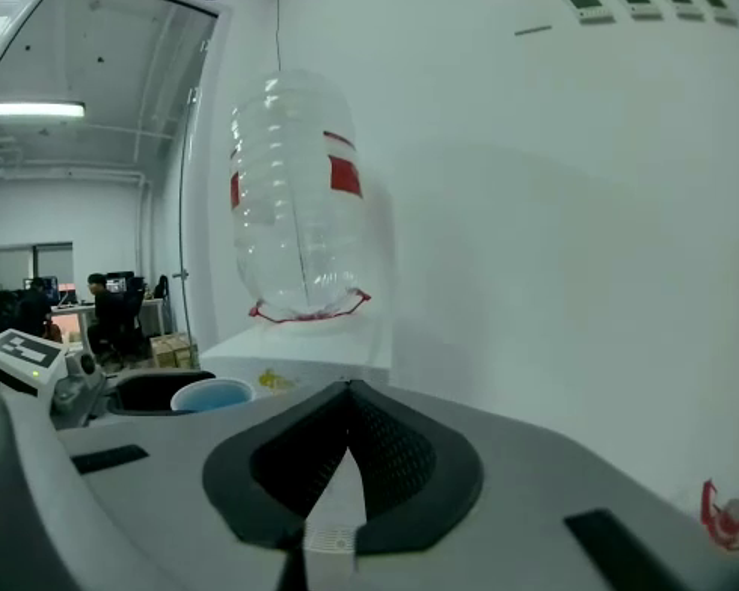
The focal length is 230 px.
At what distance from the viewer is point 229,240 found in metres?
0.723

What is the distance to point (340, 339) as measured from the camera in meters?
0.326

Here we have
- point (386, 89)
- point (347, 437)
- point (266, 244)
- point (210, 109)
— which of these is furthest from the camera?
point (210, 109)

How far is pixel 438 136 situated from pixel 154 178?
464.1 cm

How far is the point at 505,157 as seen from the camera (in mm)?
346

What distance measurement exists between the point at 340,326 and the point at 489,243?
309mm

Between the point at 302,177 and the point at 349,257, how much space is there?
14.6cm

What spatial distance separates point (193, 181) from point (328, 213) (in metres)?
0.678

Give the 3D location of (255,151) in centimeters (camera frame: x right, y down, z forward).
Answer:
(-17.0, -21.6, 27.7)

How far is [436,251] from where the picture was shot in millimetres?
457

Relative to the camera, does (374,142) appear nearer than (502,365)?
No

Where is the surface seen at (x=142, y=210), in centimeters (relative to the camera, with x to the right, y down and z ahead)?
(-370.9, -131.7, 252.3)

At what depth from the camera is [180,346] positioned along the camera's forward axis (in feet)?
4.926

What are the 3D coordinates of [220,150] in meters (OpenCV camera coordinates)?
(-0.562, -0.549, 0.654)

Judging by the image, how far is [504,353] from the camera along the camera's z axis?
0.405m

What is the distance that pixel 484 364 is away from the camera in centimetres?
42.9

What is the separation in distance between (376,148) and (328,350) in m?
0.480

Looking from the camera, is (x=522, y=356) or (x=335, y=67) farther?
(x=335, y=67)

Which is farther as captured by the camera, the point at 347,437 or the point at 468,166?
the point at 468,166

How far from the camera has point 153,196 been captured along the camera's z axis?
2.620m

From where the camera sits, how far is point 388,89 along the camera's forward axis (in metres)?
0.438

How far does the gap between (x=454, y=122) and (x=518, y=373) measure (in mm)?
509

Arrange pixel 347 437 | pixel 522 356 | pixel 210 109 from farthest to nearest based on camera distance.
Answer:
pixel 210 109 → pixel 522 356 → pixel 347 437
